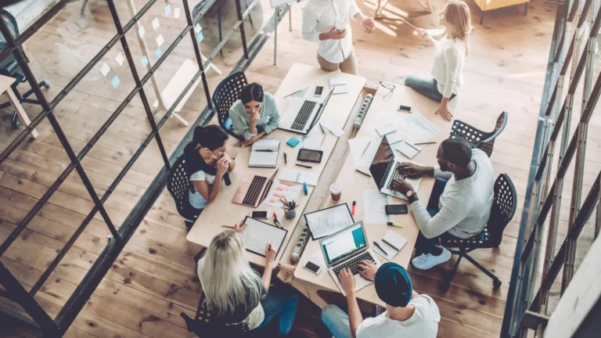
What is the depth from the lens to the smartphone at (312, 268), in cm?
332.2
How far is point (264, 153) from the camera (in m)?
3.97
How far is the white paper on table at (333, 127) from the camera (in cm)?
415.6
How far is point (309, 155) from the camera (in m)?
3.92
